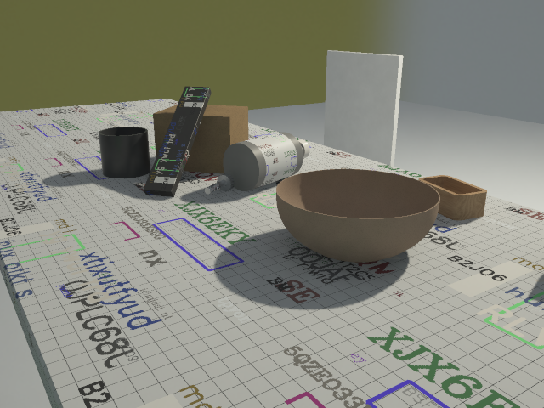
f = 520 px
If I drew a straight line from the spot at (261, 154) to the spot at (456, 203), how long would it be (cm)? ~25.8 cm
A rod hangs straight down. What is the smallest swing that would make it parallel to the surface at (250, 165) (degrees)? ~0°
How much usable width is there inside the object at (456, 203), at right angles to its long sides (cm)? ~3.9 cm
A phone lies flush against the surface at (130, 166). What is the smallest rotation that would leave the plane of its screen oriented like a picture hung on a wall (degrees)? ~0°
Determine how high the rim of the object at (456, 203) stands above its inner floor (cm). ~2.6 cm
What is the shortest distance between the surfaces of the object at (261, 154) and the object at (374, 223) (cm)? ~11.1 cm
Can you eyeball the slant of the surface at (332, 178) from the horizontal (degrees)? ~86°
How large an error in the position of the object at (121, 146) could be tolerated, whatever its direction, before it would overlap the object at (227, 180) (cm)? ~13.9 cm
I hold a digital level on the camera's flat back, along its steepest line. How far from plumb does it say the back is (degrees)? ~19°
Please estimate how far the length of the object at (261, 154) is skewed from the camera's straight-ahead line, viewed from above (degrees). ~39°
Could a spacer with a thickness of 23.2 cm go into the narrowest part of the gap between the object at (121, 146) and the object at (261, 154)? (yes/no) no
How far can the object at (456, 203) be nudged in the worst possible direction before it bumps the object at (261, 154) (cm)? ~17.6 cm
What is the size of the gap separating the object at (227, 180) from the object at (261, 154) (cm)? ~0.5 cm
